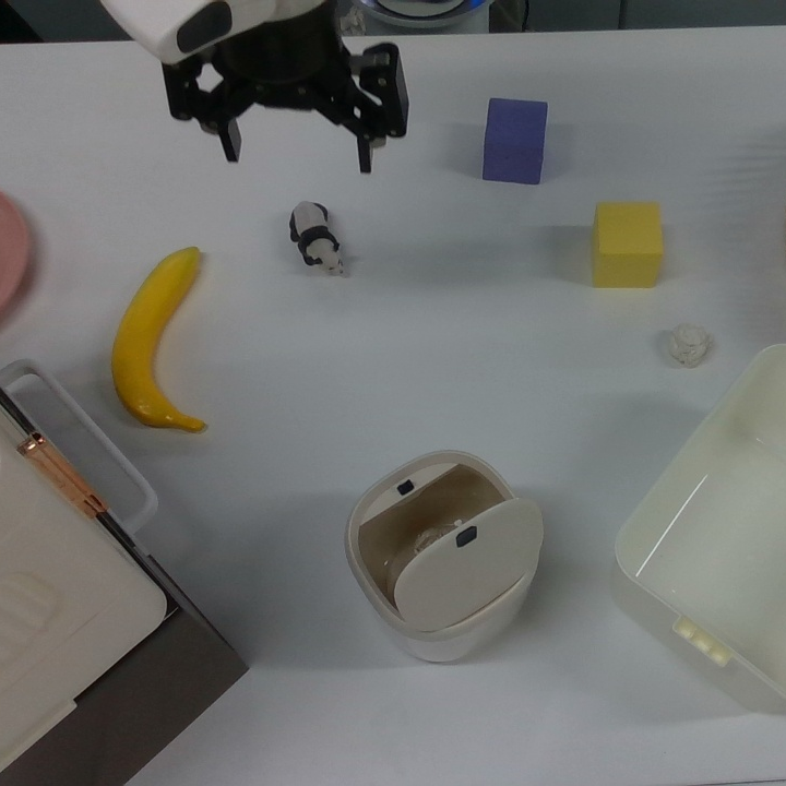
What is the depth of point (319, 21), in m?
0.542
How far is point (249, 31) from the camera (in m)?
0.529
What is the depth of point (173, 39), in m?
0.484
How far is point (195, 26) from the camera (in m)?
0.487
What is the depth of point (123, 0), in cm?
48.1
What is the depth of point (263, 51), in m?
0.542
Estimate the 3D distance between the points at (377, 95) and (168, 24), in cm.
15.7
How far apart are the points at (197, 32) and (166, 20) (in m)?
0.018
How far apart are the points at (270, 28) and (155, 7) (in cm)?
6.7
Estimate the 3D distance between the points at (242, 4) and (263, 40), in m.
0.042
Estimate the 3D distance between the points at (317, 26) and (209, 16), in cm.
7.3
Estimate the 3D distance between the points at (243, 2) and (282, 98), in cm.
12.4
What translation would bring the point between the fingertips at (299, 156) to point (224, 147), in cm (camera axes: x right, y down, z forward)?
-4.7, -0.1, -2.2
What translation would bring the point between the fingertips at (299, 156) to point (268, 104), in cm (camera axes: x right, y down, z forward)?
-0.6, -1.7, -6.6
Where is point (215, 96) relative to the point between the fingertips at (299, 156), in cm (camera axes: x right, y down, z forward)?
-4.6, -2.9, -4.5
